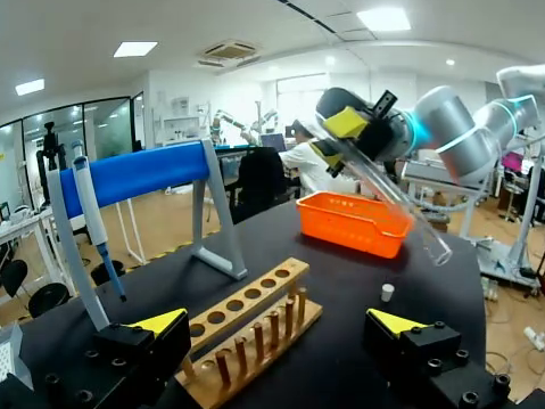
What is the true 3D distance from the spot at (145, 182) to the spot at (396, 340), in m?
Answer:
0.373 metres.
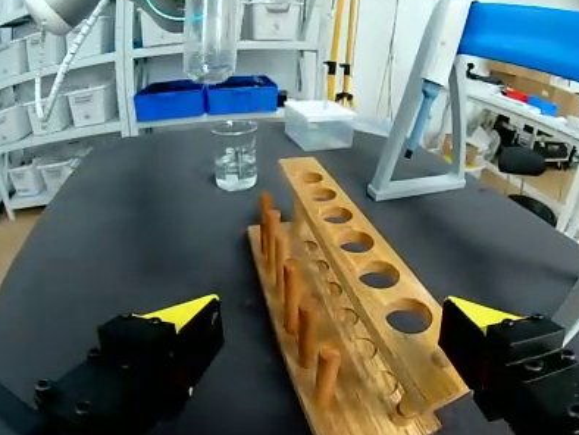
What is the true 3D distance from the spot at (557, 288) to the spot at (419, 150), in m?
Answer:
0.402 metres.
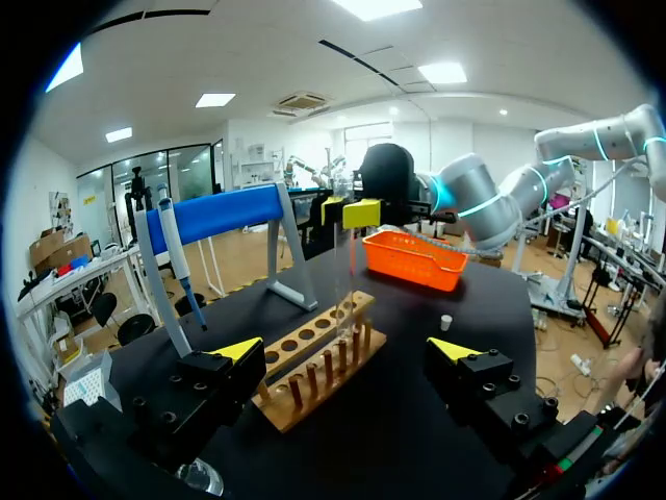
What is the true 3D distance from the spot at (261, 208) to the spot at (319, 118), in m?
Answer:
5.353 metres.
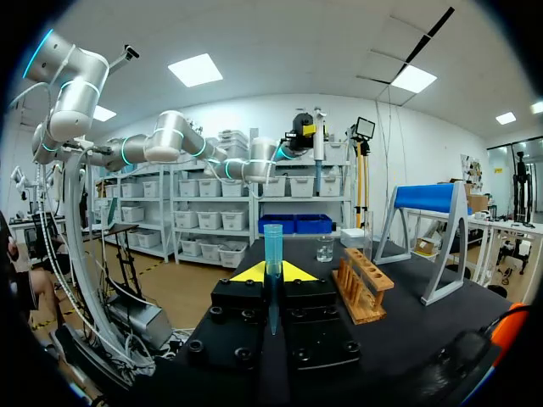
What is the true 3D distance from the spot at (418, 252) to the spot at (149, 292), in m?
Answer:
3.209 metres.
